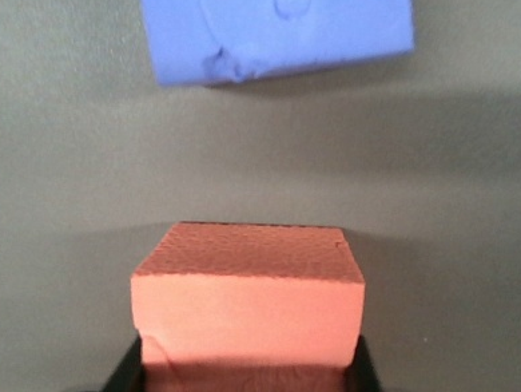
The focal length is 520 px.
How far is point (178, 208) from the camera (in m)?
0.186
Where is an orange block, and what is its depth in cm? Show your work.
Position in the image: (247, 311)
Endpoints: (144, 361), (350, 361)
Apparent size = 350 - 144 = 206 px
Actual size ≈ 5.1 cm
Distance = focal length * actual size / apparent size = 520 * 5.1 / 206 = 12.9 cm
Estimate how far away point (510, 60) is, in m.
0.174
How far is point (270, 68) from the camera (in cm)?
12.1
